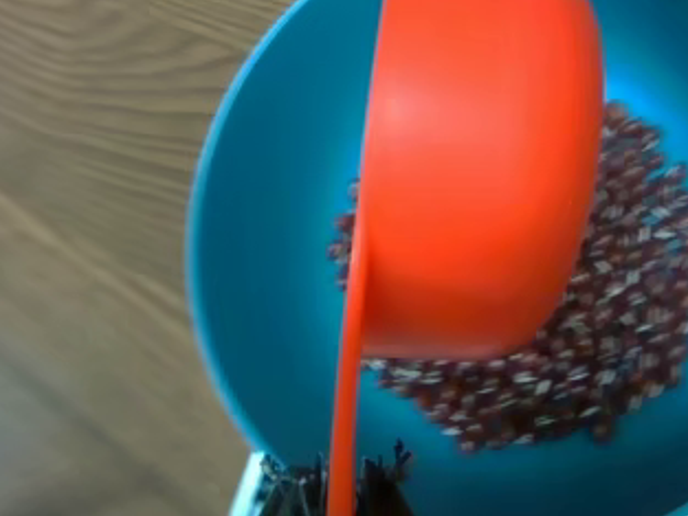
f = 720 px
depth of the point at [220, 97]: 14 inches.
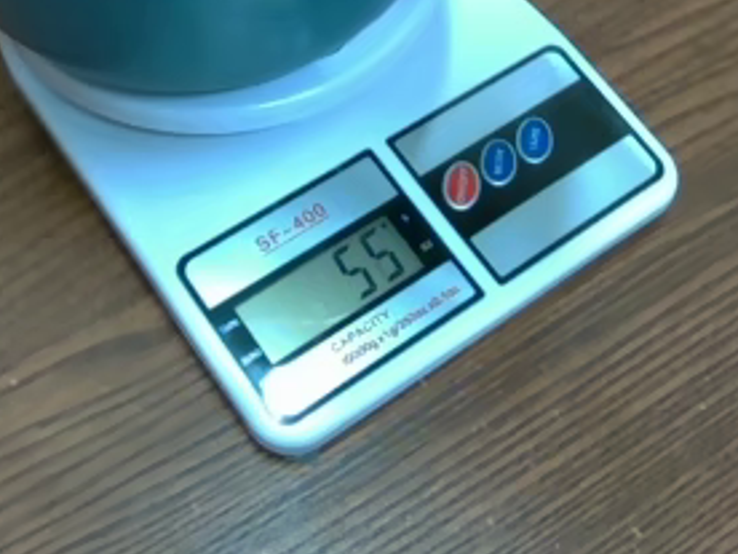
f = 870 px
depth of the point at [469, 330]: 9 inches.
